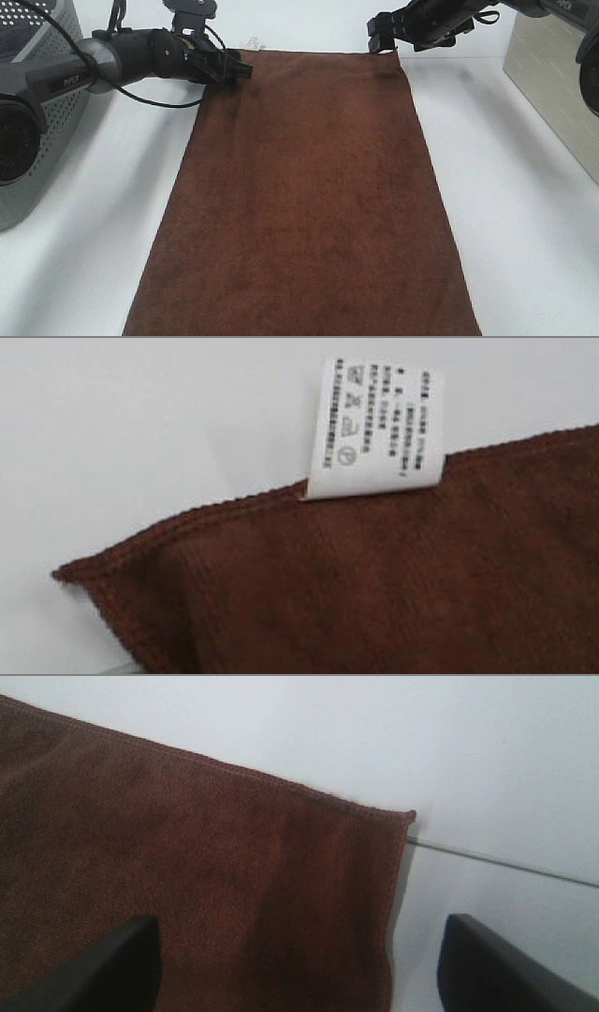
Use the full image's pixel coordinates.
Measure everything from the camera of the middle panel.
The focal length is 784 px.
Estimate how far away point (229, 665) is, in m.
0.144
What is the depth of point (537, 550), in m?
0.160
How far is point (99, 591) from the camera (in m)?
0.153
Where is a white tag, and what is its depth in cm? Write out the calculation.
Position in the image: (373, 429)
Edges: (374, 492), (383, 363)
Span in the image = √((383 − 374)² + (492 − 363)²) = 129 px
Actual span ≈ 2.7 cm
Depth = focal length × actual span / span in the image = 784 × 2.7 / 129 = 16.4 cm
